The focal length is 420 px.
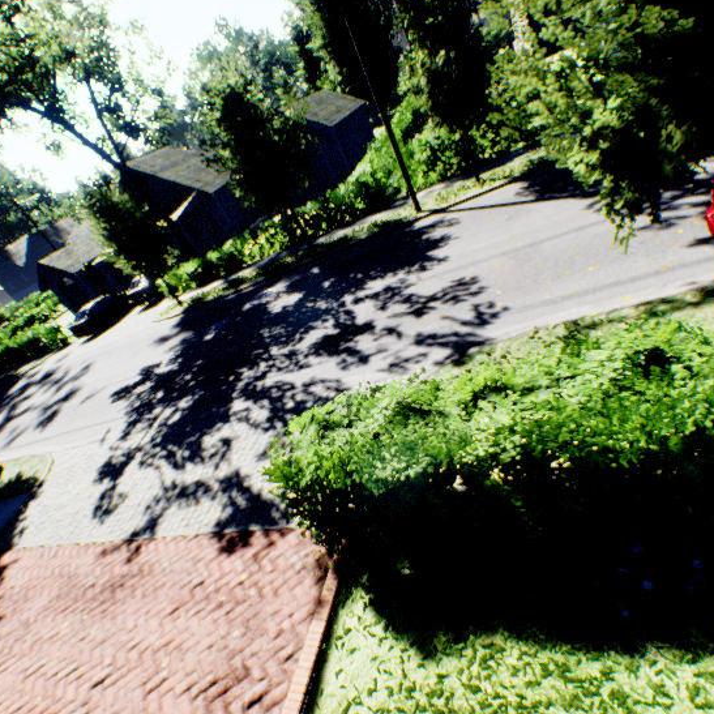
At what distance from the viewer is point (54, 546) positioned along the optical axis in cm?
853

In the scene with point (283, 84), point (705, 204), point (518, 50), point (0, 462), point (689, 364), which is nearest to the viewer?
point (689, 364)

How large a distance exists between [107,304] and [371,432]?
28.1m

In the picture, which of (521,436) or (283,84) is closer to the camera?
(521,436)

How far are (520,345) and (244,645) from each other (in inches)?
232

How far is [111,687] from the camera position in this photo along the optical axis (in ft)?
16.1

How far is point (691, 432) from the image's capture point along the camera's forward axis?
10.3 ft

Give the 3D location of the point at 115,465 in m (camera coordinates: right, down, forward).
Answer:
(-6.04, 2.73, 10.18)

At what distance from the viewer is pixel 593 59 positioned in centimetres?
359

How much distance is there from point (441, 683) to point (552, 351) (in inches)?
126

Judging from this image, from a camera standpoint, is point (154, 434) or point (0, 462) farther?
point (0, 462)

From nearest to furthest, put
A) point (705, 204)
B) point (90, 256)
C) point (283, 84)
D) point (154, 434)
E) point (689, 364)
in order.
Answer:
point (689, 364)
point (705, 204)
point (154, 434)
point (90, 256)
point (283, 84)

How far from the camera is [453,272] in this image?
1067 centimetres

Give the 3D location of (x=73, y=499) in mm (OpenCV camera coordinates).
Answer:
(-6831, 3444, 9750)

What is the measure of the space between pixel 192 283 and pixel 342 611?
22898mm

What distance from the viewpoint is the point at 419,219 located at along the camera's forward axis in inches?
608

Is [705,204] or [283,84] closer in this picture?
[705,204]

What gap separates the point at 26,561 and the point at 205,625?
6.04 meters

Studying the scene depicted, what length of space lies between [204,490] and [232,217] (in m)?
28.6

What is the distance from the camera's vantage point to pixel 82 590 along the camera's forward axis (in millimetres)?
6813

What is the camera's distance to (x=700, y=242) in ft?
24.2

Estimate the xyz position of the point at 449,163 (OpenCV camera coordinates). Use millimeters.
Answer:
(3709, -7708, 17329)

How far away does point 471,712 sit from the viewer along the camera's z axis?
10.7ft
